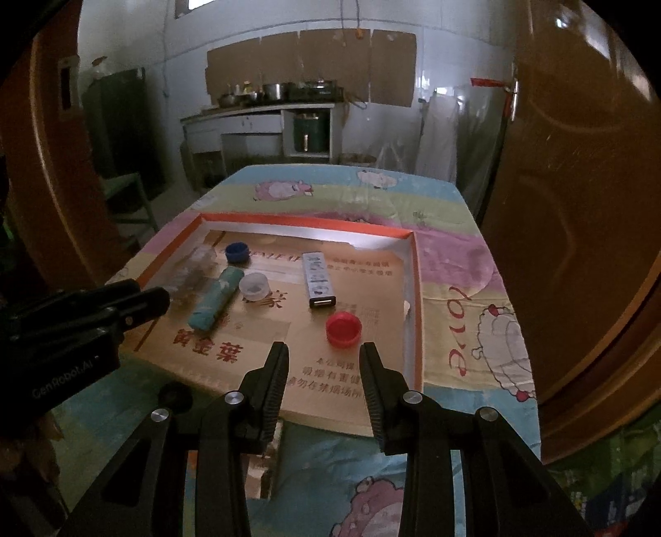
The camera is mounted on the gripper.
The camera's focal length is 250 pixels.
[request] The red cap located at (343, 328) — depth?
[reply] 216 millimeters
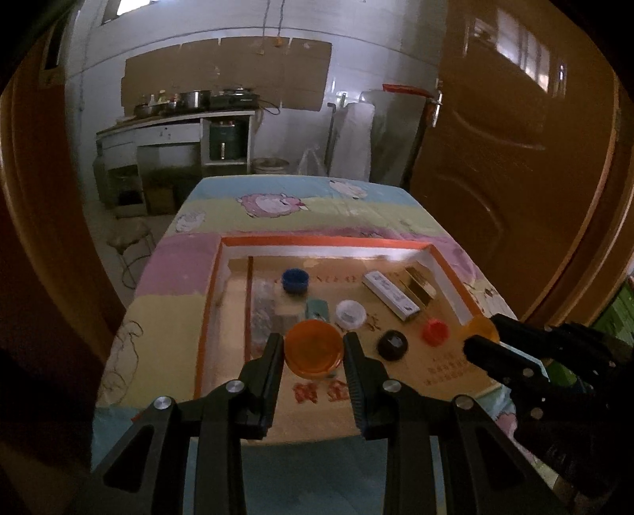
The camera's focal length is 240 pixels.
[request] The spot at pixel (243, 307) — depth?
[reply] 242 millimeters
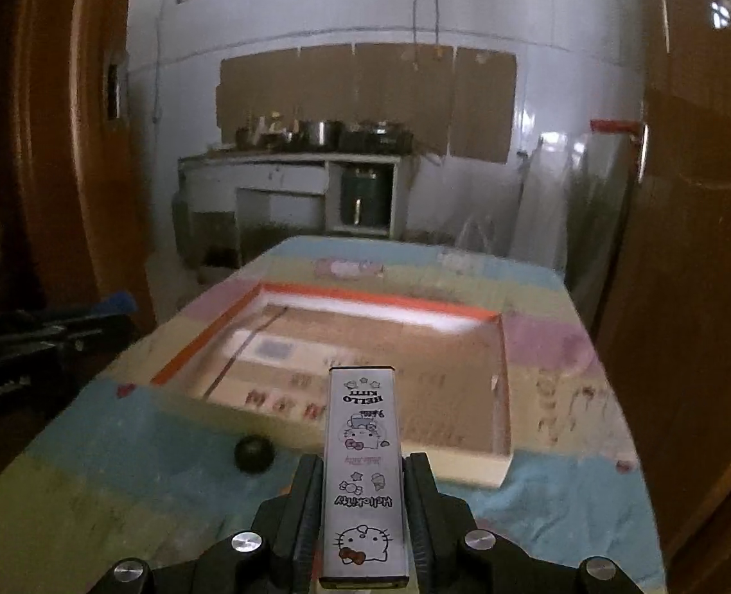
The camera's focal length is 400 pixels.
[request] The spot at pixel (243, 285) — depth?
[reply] 570 millimeters
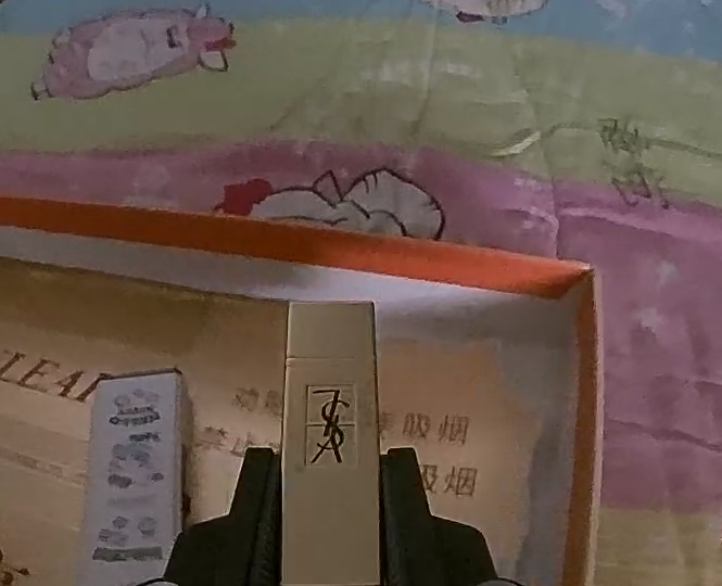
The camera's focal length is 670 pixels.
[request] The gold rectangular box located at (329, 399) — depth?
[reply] 122 millimeters
